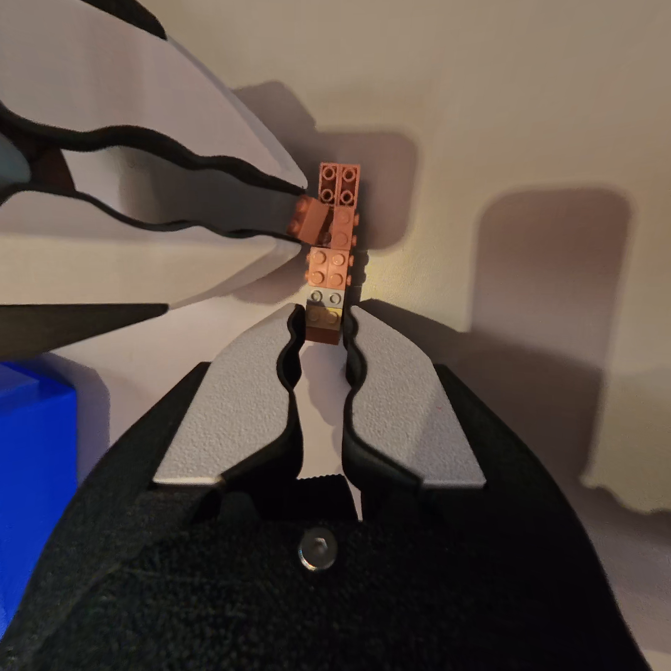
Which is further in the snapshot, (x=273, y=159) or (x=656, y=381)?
(x=656, y=381)

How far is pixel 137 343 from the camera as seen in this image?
19.0 centimetres

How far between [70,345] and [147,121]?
19.6cm

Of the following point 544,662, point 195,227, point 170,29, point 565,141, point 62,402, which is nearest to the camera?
point 544,662

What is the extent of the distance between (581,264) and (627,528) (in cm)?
11.4

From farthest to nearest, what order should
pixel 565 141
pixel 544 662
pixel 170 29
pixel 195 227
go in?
1. pixel 170 29
2. pixel 565 141
3. pixel 195 227
4. pixel 544 662

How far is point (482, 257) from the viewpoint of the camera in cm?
13.1

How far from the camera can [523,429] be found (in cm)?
14.0

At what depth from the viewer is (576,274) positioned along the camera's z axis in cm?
12.4

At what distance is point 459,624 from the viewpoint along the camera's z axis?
0.042 metres

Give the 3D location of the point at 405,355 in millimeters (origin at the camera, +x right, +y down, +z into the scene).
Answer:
(21, 6, 98)

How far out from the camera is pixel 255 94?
0.463 ft

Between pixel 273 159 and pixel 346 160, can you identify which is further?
pixel 346 160

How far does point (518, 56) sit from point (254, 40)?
4.25 inches

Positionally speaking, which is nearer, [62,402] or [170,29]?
[170,29]

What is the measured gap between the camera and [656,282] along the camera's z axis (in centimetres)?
11.8

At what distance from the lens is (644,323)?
0.121 metres

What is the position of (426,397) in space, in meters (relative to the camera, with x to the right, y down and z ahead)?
(0.024, 0.016, 0.083)

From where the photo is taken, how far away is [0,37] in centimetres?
6.0

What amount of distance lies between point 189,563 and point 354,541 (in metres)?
0.025

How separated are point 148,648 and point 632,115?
7.23 inches

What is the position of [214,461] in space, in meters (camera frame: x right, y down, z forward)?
(-0.026, 0.027, 0.064)

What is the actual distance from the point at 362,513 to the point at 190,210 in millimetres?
187
